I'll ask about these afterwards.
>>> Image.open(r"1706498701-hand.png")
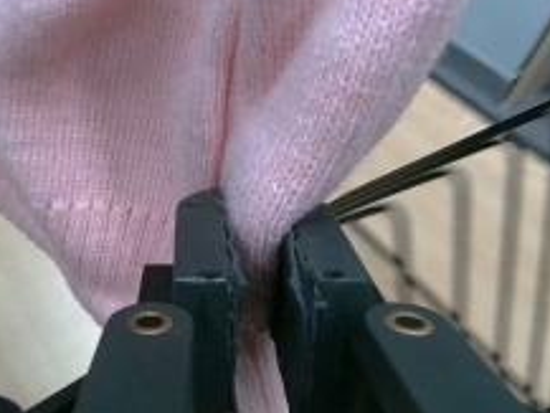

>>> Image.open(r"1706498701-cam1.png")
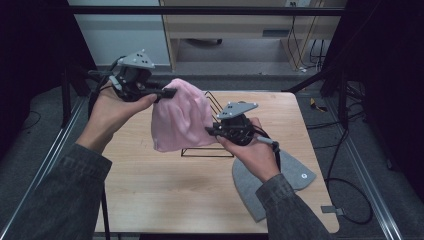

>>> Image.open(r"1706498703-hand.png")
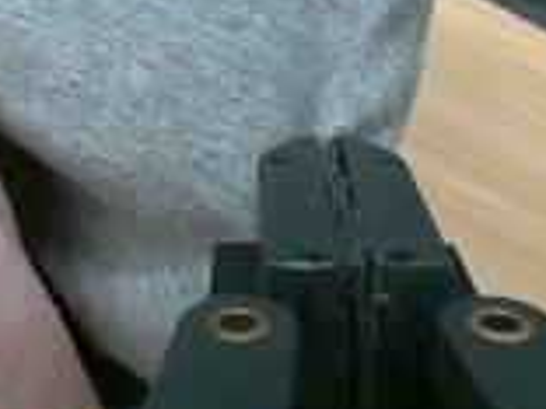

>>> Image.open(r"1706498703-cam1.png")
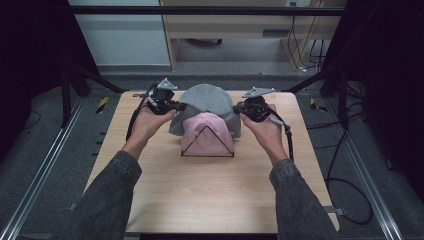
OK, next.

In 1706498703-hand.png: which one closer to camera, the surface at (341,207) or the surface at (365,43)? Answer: The surface at (341,207).
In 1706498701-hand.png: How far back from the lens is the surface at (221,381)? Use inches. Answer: 3.2 inches.
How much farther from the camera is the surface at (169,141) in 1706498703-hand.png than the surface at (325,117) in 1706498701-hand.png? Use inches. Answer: 0.9 inches.
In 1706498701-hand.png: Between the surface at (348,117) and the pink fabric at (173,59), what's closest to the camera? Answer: The surface at (348,117).
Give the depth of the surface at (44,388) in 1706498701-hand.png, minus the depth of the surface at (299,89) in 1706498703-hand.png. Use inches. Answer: 7.4 inches.
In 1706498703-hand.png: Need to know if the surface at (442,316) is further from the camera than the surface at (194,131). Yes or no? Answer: No.
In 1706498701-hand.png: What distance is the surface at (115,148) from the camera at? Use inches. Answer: 5.4 inches.
